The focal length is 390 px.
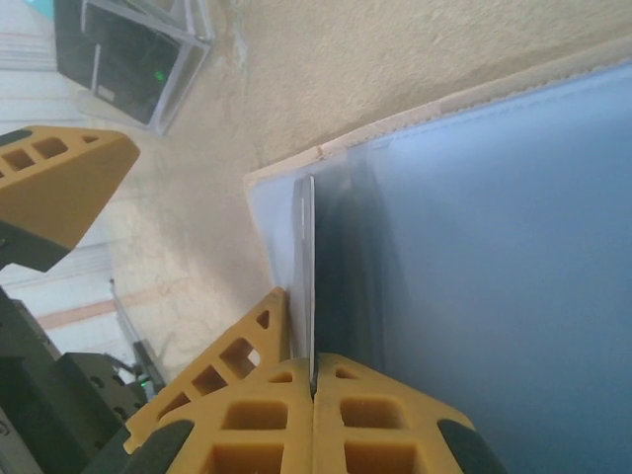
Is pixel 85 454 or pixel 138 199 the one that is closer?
pixel 85 454

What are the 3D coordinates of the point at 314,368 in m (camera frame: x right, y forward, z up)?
(0.000, 0.083, -0.029)

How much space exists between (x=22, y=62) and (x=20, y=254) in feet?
1.870

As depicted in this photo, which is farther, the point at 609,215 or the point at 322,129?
the point at 322,129

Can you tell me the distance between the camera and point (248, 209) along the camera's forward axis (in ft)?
0.560

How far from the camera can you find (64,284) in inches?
26.30

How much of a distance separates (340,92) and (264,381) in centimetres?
7.7

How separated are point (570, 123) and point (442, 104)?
26 mm

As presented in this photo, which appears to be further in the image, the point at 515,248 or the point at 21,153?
the point at 21,153

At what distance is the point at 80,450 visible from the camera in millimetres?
124

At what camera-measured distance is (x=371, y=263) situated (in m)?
0.111

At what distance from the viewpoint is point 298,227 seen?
0.415 feet

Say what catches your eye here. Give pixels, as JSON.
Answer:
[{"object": "credit card", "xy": [310, 267]}]

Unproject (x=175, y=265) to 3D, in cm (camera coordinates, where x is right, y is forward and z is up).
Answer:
(-10.6, 29.6, -2.3)

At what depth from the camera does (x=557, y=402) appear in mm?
74

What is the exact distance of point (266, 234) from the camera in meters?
0.159

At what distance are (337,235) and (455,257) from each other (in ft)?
0.139

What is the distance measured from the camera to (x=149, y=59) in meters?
0.182
